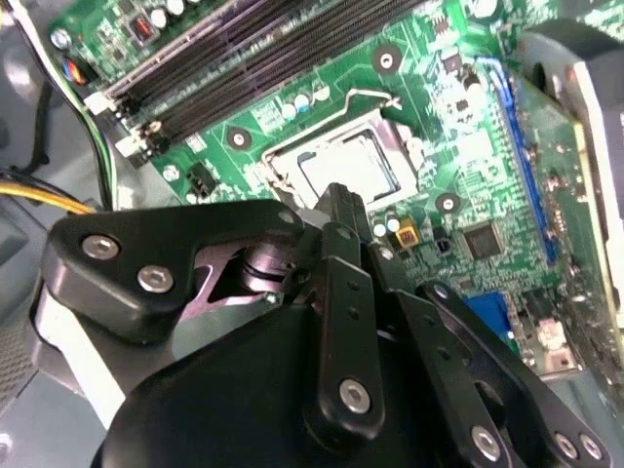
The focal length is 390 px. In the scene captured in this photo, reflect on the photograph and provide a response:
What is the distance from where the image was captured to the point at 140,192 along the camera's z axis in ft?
0.727

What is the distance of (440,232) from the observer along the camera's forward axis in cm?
20.0

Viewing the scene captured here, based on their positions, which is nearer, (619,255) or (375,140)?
(619,255)

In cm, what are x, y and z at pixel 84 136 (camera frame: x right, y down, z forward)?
(-12.2, -5.1, 20.6)

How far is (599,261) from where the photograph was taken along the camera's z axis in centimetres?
11.5

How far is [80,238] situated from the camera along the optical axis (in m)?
0.073

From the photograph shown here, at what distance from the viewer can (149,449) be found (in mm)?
50

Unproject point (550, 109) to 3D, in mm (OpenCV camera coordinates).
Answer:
(66, -34, 105)

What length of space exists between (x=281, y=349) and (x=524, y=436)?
57 millimetres

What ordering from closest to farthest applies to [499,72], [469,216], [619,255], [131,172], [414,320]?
[414,320] < [619,255] < [499,72] < [469,216] < [131,172]

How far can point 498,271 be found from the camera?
0.211 metres

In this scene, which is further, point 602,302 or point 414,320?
point 602,302

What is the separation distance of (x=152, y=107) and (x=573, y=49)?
0.161 m

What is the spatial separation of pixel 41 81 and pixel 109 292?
0.590ft

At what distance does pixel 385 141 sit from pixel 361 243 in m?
0.063

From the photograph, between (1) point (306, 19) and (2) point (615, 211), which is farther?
(1) point (306, 19)

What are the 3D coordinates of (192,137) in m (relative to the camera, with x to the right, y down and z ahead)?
(-0.058, -0.046, 0.187)

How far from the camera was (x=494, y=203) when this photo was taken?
187 mm

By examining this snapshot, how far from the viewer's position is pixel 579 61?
9.0 cm

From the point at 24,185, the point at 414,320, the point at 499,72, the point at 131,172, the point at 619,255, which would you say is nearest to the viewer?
the point at 414,320

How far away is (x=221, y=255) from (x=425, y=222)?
0.130m

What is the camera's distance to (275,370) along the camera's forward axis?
0.070 meters

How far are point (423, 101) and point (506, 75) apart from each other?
3.4cm
